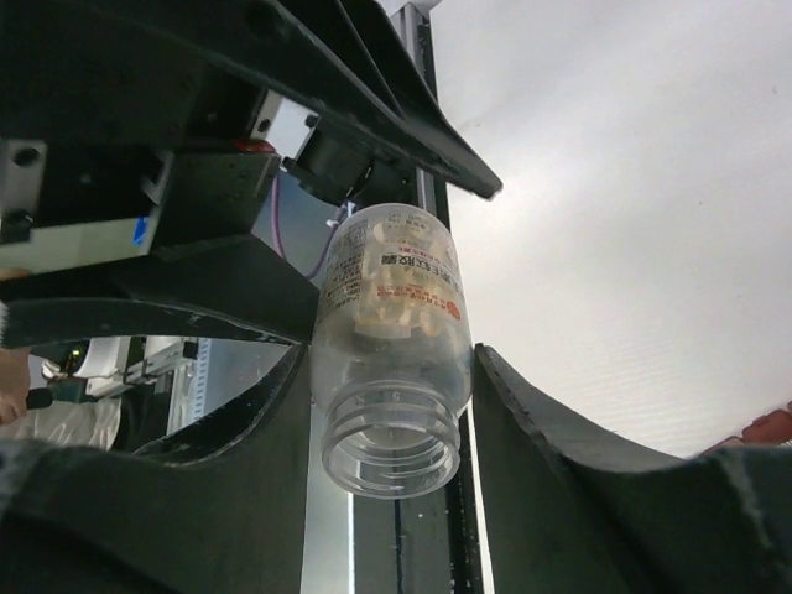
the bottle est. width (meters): 0.04
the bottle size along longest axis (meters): 0.09
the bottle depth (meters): 0.12
